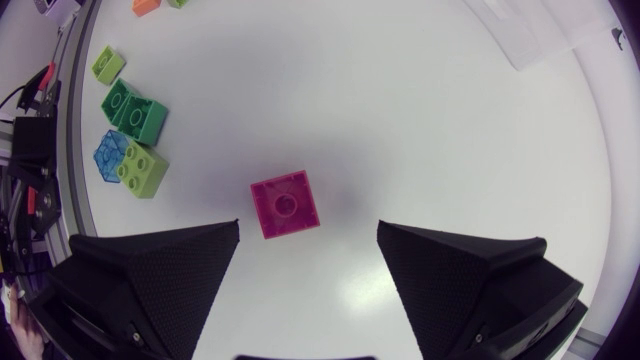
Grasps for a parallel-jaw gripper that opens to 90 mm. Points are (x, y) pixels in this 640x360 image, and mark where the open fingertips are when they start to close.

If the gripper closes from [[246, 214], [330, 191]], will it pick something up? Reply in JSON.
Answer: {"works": true}

